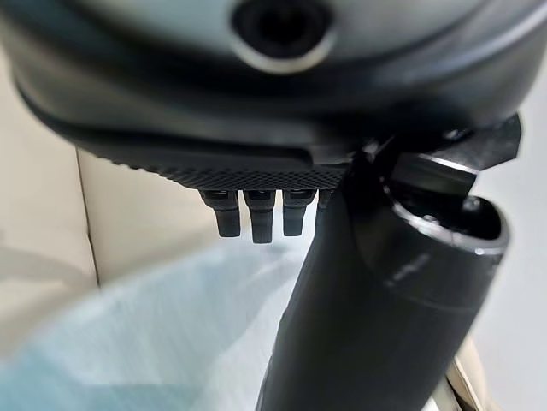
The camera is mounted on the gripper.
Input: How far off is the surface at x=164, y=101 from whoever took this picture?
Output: Looks like 5.5 centimeters.
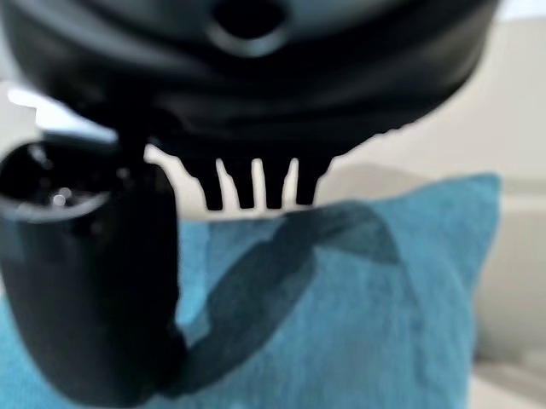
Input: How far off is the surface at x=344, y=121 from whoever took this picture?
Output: Looks like 6.3 centimeters.
